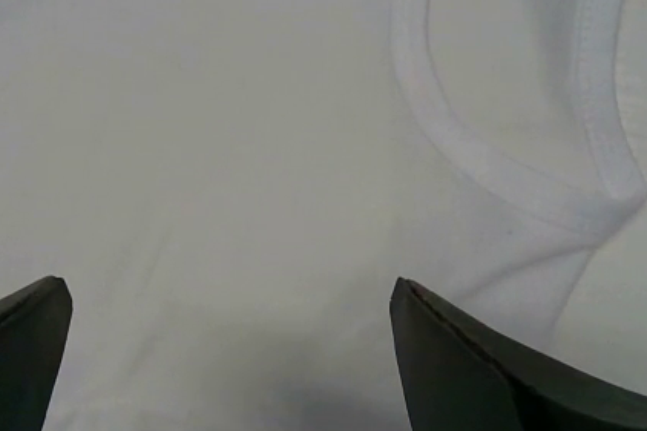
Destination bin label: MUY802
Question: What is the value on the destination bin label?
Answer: The destination bin label reads MUY802.

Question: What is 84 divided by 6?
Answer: 14

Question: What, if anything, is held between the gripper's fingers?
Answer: Nothing clearly held

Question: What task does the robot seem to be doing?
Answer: It seems to be handling a piece of clothing, perhaps to fold or straighten it.

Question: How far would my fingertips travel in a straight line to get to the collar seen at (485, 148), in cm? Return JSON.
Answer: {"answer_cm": 14}

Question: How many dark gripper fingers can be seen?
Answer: Two dark gripper fingers can be seen.

